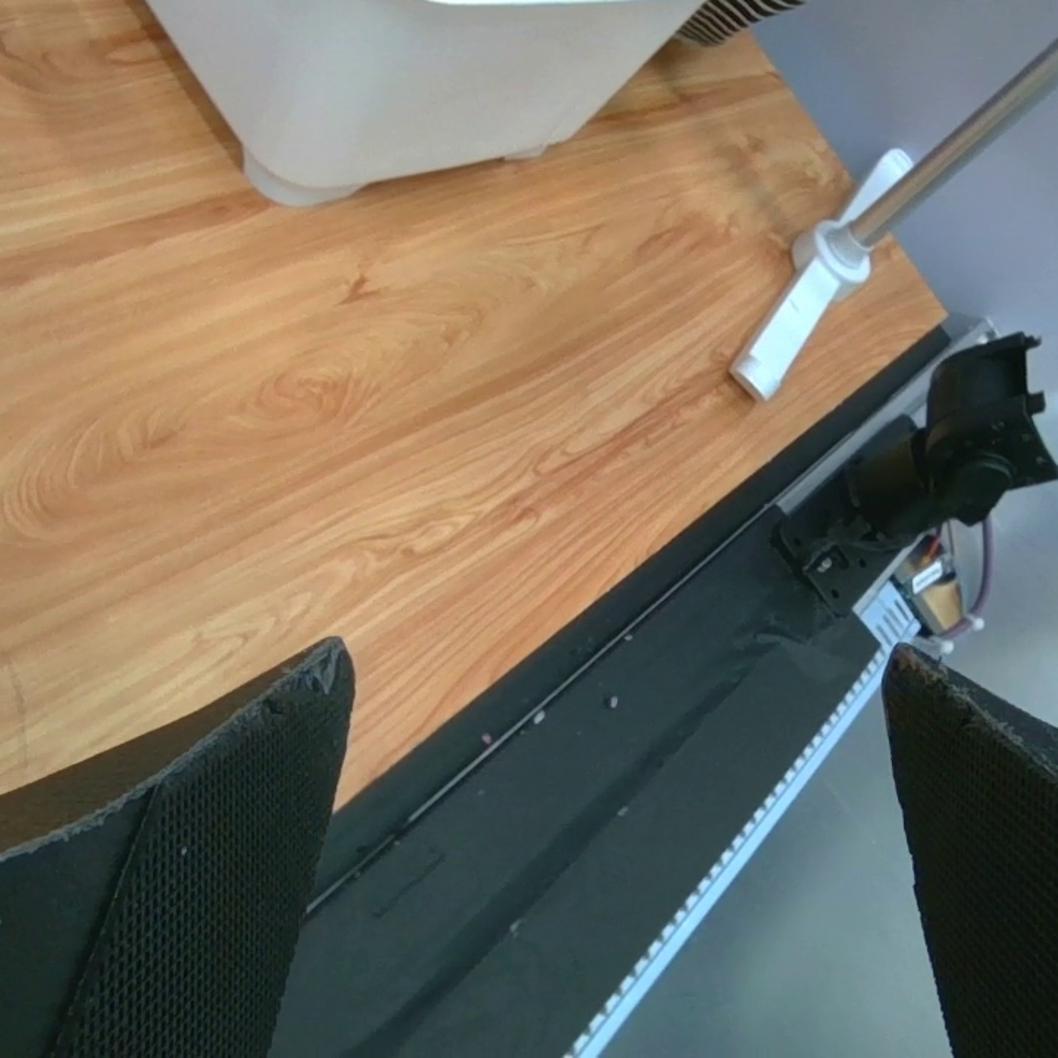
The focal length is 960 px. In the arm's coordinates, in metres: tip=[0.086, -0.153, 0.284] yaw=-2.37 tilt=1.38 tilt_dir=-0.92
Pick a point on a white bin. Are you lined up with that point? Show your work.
White bin: pixel (368, 90)
Going straight down, the gripper lands at: (221, 867)
Error right in the picture ≈ -0.021 m (measured parallel to the ground, though from here the point appears right of the landing spot)
Error up in the picture ≈ 0.305 m
Picture right, in the arm's axes = (cos(yaw), sin(yaw)) = (cos(-2.37), sin(-2.37)) = (-0.717, -0.697)
Picture up, in the arm's axes = (-sin(yaw), cos(yaw)) = (0.697, -0.717)
Move = error right * picture right + error up * picture up = -0.021 * (-0.717, -0.697) + 0.305 * (0.697, -0.717) = (0.228, -0.204) m
Goal = tip + move = (0.086, -0.153) + (0.228, -0.204) = (0.314, -0.357) m
Distance to move = sqrt(0.228^2 + (-0.204)^2) = 0.306 m
Lined up (within 0.02 m)? 0.306 >= 0.02, so no
